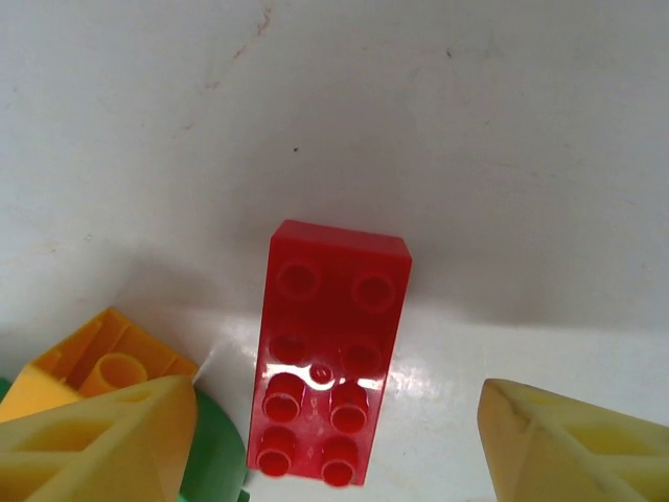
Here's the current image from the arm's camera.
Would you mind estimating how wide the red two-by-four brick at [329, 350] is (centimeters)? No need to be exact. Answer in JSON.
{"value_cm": 3}

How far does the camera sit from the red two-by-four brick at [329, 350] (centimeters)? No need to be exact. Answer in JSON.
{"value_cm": 10}

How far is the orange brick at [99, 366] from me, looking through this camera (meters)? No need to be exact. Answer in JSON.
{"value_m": 0.10}

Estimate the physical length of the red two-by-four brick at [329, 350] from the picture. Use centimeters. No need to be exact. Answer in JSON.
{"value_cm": 7}

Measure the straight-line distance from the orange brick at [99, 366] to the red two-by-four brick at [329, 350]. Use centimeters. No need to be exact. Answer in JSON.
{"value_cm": 5}

